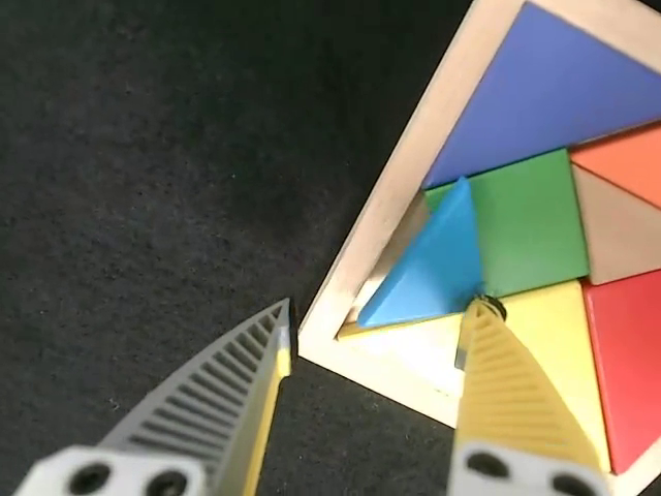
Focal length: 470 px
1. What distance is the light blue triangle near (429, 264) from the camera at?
0.121m.
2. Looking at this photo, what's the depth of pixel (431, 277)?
0.122m.
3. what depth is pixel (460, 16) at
0.108m.
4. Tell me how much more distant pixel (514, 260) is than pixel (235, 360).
0.020m.
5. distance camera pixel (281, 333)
0.114m.
